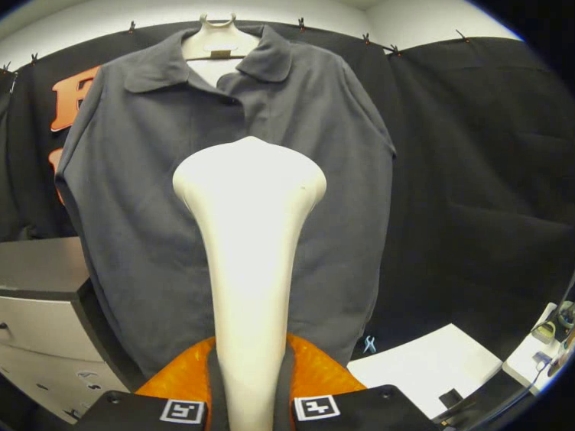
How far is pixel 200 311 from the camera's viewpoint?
0.287 metres

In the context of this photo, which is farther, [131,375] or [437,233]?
[437,233]

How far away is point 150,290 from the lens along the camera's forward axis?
0.272 meters

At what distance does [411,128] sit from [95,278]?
4.418 ft

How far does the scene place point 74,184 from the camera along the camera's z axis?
21.4 cm

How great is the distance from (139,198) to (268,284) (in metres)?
0.233

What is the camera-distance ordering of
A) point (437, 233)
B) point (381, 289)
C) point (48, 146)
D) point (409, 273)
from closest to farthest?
point (48, 146), point (437, 233), point (409, 273), point (381, 289)

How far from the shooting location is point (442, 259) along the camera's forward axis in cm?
102.6

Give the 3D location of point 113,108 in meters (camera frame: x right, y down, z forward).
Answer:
(-0.217, -0.167, 0.240)

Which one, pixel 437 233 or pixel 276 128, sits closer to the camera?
pixel 276 128

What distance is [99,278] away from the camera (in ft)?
0.782

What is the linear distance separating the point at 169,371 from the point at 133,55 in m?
0.434

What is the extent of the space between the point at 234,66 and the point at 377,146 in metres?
0.233

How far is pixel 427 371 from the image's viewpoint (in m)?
0.577

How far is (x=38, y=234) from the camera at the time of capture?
731 millimetres

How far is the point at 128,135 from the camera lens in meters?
0.251

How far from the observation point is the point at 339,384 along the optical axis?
77mm

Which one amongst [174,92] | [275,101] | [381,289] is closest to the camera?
[174,92]

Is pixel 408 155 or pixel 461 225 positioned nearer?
pixel 461 225

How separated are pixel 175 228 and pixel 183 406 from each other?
0.838 feet

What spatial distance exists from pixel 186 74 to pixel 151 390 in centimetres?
35.1

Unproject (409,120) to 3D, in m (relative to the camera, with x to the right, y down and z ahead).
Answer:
(0.631, -0.550, 1.075)

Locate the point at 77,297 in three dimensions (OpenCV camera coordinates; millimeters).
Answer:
(-276, 124, 229)
